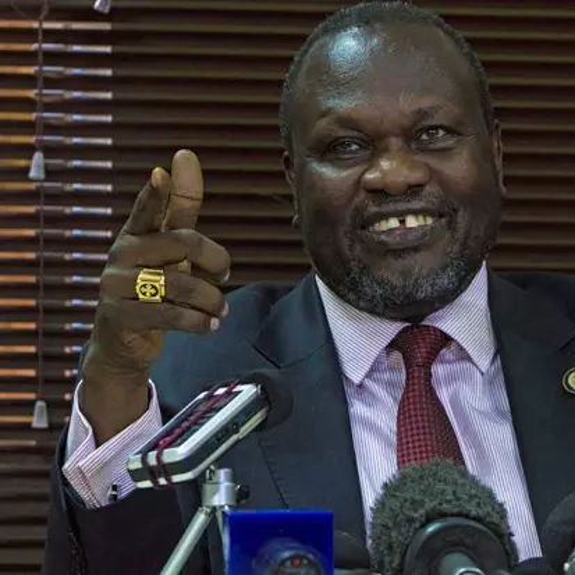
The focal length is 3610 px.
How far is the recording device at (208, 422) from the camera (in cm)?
217.4
